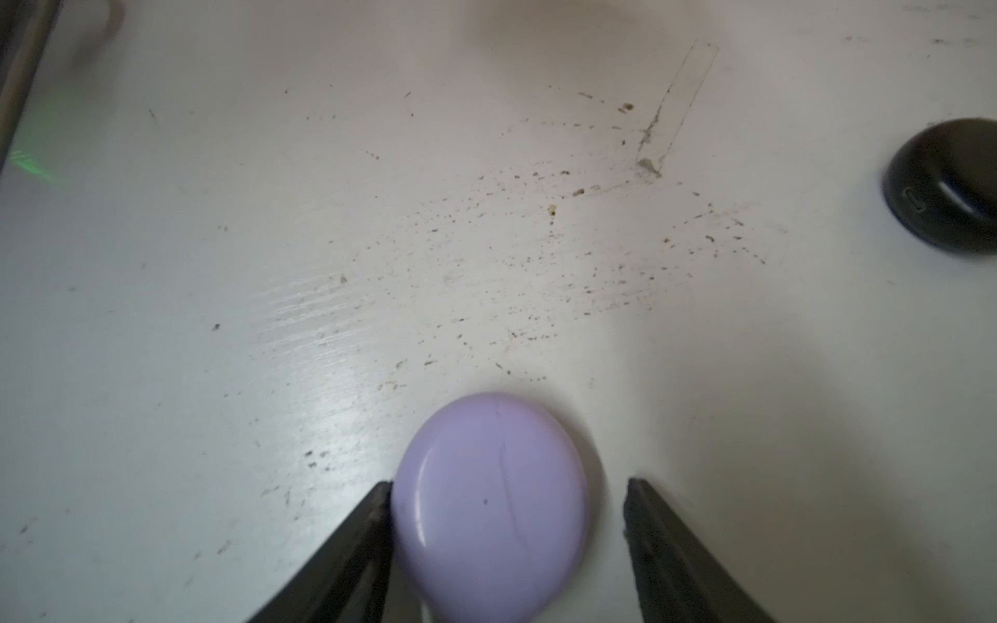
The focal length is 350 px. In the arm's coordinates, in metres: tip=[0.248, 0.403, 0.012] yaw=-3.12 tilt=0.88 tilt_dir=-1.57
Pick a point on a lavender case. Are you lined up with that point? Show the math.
Lavender case: pixel (491, 518)
Going straight down, the gripper lands at: (507, 502)
Error right in the image ~ -0.004 m
Error up in the image ~ -0.002 m
Image right, in the arm's axes = (cos(yaw), sin(yaw)) = (cos(-3.12), sin(-3.12)) = (-1.000, -0.022)
Image up, in the arm's axes = (-sin(yaw), cos(yaw)) = (0.022, -1.000)
Move = error right * image right + error up * image up = -0.004 * (-1.000, -0.022) + (-0.002) * (0.022, -1.000) = (0.004, 0.002) m
Target = tip + move = (0.248, 0.403) + (0.004, 0.002) = (0.252, 0.405) m
Distance to move = sqrt(0.004**2 + 0.002**2) = 0.004 m
Lined up (within 0.02 m)? 0.004 < 0.02, so yes
